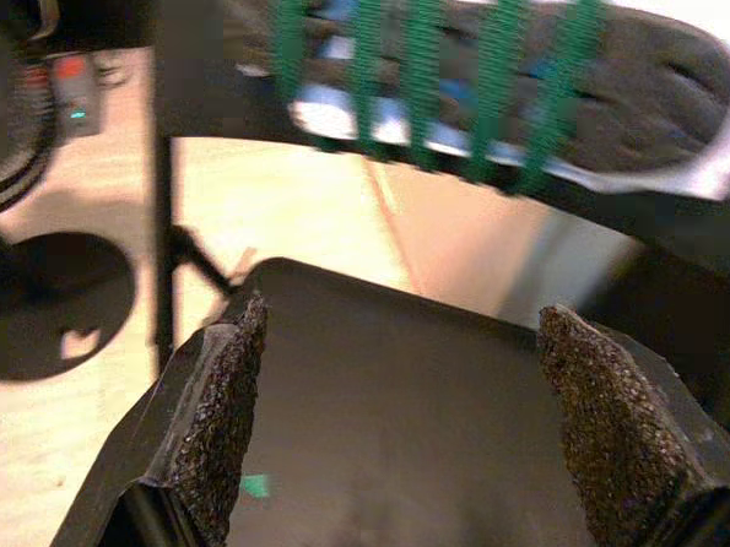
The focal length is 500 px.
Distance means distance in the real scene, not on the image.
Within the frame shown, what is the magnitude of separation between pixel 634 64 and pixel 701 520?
8.07 inches

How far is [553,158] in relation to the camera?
0.254 meters

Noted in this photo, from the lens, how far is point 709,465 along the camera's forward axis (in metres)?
0.065

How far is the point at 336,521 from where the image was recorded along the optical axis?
0.371 metres

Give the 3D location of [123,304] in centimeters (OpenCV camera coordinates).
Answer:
(-45.8, 6.0, 93.9)

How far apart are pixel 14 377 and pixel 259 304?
972mm

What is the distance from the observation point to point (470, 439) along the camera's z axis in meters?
0.416

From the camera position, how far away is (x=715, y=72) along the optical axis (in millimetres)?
205

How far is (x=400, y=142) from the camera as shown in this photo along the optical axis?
282 mm

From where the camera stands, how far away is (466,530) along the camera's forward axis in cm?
37.2

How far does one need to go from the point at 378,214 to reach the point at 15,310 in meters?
0.739

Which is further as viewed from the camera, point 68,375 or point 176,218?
point 68,375

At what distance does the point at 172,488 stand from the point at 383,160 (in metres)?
0.269

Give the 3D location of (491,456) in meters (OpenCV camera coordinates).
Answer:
(0.103, 0.150, 0.406)

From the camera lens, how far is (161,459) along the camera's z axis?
6.6cm

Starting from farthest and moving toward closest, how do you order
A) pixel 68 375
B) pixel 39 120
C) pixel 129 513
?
pixel 68 375 > pixel 39 120 > pixel 129 513

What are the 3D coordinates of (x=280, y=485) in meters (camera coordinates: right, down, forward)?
(-0.065, 0.164, 0.385)

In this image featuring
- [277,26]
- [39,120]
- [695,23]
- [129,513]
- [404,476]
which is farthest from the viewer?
[39,120]

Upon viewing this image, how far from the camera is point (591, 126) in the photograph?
9.20 inches

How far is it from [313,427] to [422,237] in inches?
20.89

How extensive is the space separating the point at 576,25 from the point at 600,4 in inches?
0.46

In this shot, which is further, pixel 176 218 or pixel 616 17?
pixel 176 218

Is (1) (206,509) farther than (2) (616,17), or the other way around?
(2) (616,17)
